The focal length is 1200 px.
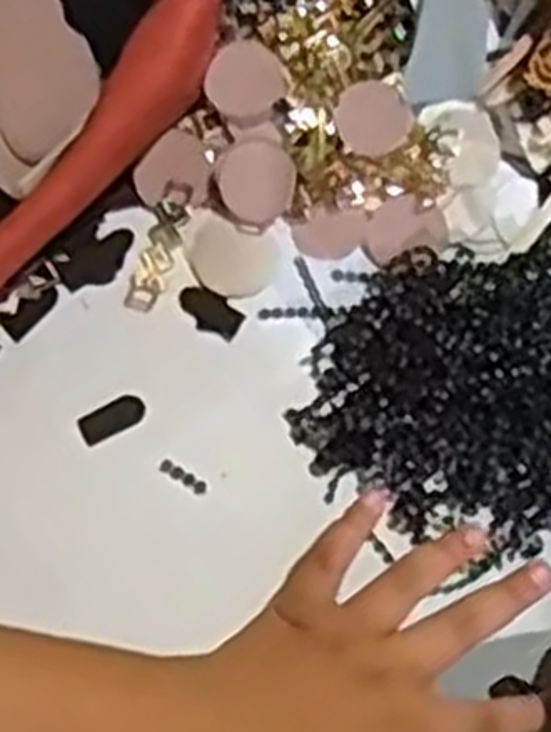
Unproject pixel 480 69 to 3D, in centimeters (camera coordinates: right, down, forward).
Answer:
(9.2, -13.4, 53.6)

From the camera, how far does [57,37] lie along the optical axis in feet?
1.822

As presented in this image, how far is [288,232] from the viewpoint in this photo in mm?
529

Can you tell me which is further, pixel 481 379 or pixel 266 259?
pixel 266 259

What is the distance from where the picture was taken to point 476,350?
1.569 ft

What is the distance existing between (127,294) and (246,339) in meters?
0.056

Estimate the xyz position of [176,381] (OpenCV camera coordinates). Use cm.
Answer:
(-4.2, 0.6, 50.9)

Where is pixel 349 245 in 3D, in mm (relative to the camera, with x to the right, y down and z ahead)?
(33, -53, 528)

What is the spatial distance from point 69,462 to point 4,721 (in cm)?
13.7

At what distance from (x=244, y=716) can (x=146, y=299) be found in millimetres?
193

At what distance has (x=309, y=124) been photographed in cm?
52.6

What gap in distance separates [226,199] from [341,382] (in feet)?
0.323

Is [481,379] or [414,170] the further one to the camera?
[414,170]

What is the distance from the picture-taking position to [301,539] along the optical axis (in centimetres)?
48.1

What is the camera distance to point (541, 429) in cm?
47.9

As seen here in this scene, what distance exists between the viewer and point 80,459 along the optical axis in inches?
19.56

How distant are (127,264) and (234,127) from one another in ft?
0.252

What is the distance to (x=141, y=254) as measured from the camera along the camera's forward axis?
1.727ft

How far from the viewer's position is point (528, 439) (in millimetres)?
480

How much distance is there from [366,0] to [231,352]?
0.178m
